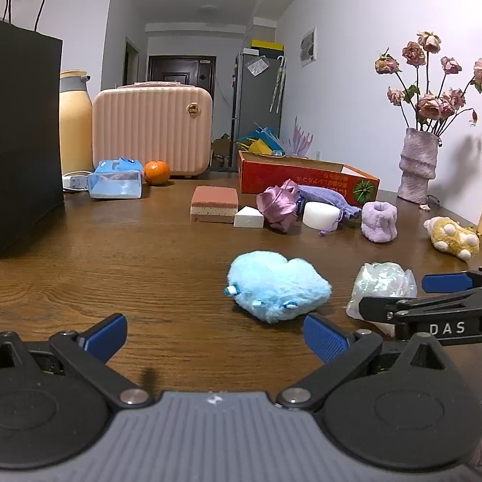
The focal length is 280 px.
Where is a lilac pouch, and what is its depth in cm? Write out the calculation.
Position in the image: (276, 203)
Endpoints: (271, 187), (293, 222)
Size in the image = sqrt((293 - 271)**2 + (222 - 187)**2) = 41 px
True size ~ 5.9 cm
Depth = focal length * true size / size in the image = 280 * 5.9 / 41 = 40.3 cm
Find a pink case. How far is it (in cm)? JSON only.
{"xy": [148, 121], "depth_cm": 61.1}
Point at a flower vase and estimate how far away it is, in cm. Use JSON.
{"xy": [420, 146], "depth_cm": 64.9}
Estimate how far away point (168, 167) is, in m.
0.62
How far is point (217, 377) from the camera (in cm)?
16.6
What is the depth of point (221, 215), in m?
0.41
